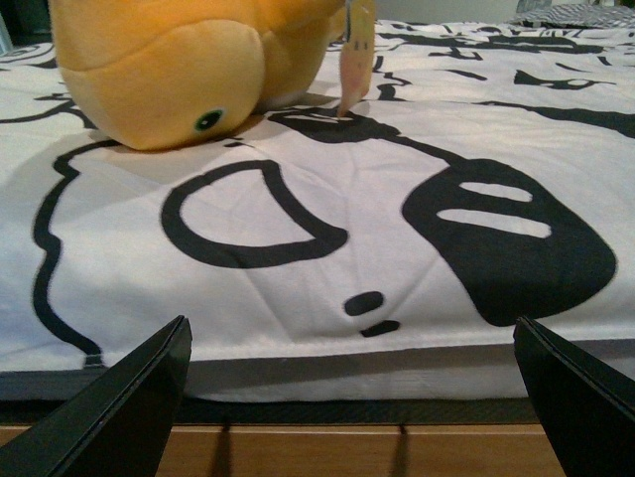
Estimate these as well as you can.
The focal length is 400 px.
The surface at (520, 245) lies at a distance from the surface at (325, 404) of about 10.2 cm.
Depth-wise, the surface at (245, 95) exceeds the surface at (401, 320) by 6.4 cm.
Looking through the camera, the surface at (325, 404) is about 16.4 cm away.
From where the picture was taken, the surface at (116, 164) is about 19.8 cm away.
